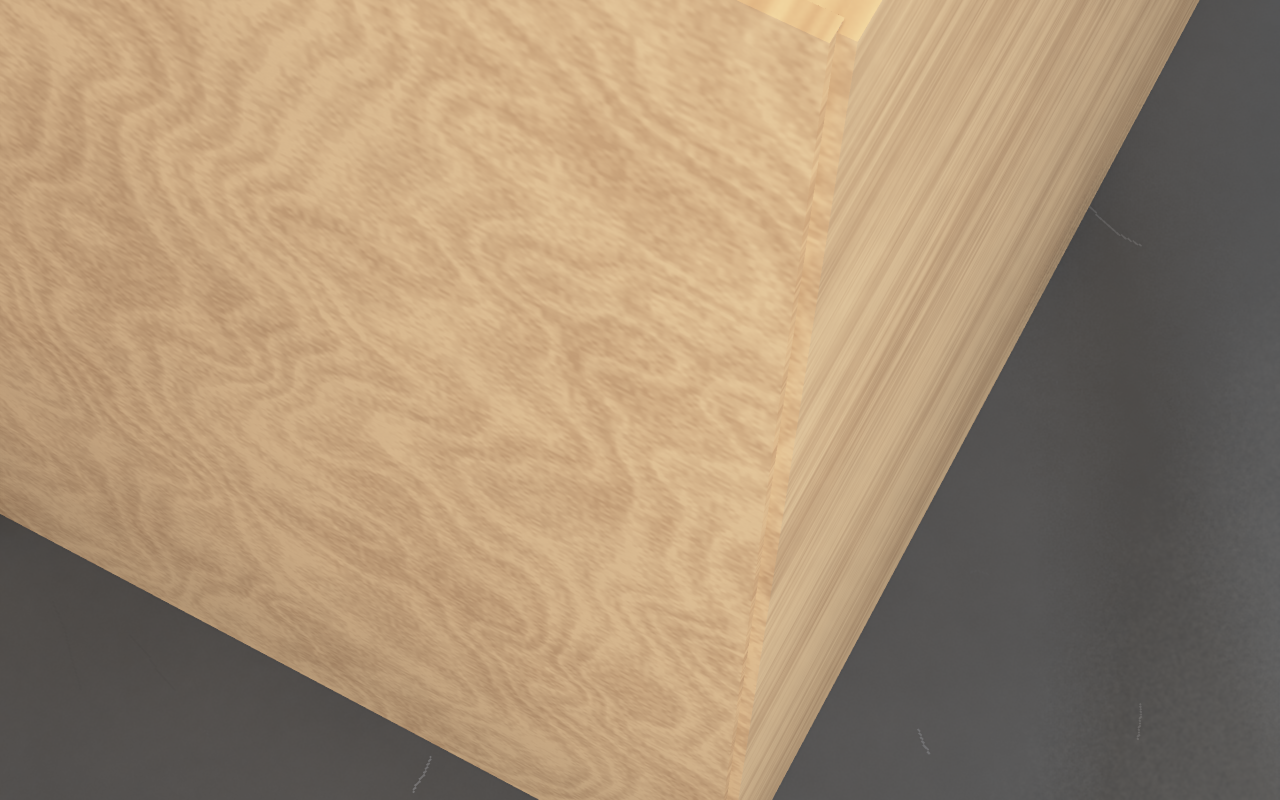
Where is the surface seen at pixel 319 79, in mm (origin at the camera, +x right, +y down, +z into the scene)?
(-60, -60, 522)

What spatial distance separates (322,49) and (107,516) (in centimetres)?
39.7

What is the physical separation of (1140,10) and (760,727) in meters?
0.246

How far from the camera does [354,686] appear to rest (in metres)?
0.905

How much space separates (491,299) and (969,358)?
0.974 ft

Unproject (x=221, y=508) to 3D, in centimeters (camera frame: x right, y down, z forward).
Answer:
(-12.1, 3.1, 80.5)

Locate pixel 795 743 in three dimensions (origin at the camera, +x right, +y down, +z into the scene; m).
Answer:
(0.050, 0.110, 0.895)

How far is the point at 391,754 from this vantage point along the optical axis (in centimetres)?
91.6

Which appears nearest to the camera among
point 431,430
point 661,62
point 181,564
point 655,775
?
point 661,62

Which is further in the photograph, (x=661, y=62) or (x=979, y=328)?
(x=979, y=328)

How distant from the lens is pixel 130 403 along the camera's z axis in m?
0.761

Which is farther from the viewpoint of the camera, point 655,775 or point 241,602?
point 241,602

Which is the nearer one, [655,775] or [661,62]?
[661,62]

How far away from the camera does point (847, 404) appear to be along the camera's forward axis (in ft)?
2.013

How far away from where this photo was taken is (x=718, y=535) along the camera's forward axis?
62.1 centimetres

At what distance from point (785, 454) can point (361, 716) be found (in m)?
0.383

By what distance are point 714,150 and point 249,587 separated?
0.431 metres

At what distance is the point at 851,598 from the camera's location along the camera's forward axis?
2.762 ft

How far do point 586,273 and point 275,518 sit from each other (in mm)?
272

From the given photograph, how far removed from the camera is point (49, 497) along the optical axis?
0.895 meters

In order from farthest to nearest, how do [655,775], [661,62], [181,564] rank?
1. [181,564]
2. [655,775]
3. [661,62]

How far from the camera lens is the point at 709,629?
2.227ft

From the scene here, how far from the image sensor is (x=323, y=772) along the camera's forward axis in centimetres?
91.3
